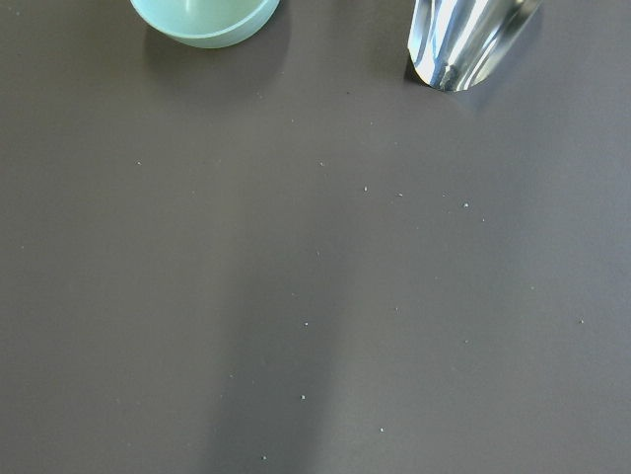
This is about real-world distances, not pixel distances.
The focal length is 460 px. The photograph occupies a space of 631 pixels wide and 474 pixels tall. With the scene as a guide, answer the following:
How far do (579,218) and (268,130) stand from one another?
26.1cm

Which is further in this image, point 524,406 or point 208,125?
point 208,125

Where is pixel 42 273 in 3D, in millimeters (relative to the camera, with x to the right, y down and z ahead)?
(-250, 34, 416)

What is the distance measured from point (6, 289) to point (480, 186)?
16.97 inches

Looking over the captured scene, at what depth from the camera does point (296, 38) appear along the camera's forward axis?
0.400 m

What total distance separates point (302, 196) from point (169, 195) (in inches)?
4.72

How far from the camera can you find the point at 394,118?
15.01 inches

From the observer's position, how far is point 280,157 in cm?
39.2

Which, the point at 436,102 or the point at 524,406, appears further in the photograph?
the point at 436,102

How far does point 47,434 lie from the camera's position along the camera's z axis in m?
0.402

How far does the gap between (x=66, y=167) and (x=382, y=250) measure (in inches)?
11.75

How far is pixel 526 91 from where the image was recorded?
1.205 ft

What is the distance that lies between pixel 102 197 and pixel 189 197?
0.084 m

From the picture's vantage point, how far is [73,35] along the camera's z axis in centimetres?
43.2

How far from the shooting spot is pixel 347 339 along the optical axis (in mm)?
371

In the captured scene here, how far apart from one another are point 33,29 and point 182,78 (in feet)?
0.546

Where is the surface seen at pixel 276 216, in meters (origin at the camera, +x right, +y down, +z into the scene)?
(-0.034, -0.016, 0.388)

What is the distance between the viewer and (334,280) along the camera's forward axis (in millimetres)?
376

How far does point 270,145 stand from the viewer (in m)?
0.395

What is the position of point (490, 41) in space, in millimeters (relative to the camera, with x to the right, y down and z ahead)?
(134, -150, 352)
